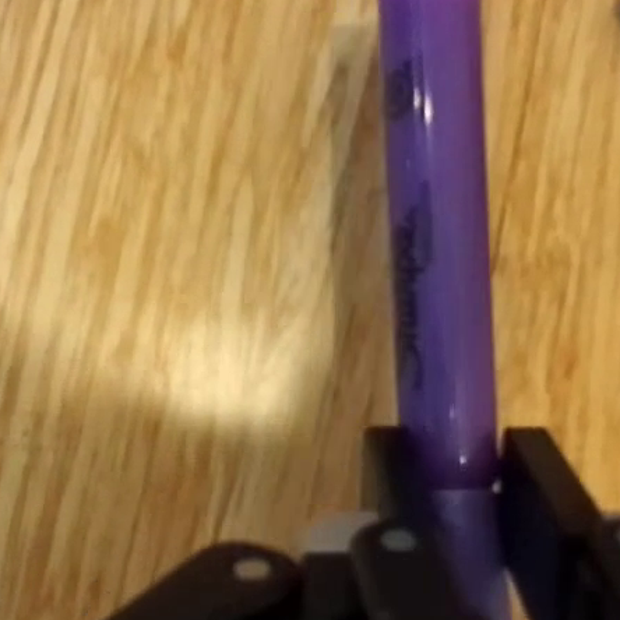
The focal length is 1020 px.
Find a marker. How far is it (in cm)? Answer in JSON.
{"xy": [441, 214], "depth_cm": 16.6}
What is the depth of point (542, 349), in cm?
21.3
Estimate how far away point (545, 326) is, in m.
0.213
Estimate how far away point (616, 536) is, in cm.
12.7
